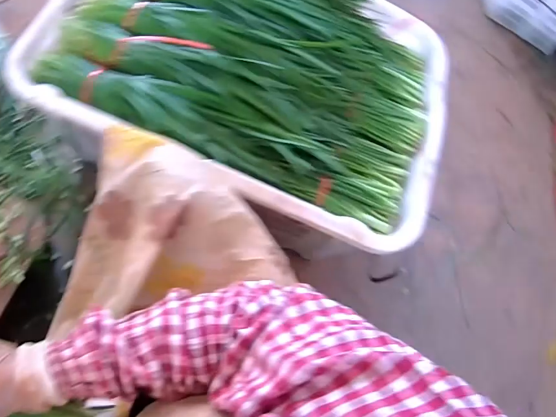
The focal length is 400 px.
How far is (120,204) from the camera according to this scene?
1.467ft

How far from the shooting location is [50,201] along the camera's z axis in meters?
0.760

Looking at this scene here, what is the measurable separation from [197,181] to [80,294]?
22.2 cm

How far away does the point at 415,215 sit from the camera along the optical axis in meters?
0.566

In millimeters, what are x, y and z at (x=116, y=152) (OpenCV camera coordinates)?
(-197, -70, 456)

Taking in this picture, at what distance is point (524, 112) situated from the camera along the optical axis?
1.220m

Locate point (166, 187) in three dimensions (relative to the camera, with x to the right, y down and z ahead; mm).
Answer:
(-122, -24, 424)

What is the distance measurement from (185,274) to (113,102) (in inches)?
11.31

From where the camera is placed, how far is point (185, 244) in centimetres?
42.1

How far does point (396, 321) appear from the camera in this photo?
2.818ft

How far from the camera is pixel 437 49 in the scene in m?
0.675

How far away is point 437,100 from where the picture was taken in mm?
637

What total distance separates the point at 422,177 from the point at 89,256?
49.6 cm

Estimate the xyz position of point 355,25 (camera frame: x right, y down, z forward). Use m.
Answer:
(0.151, -0.324, 0.652)

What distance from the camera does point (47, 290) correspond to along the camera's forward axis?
2.345ft
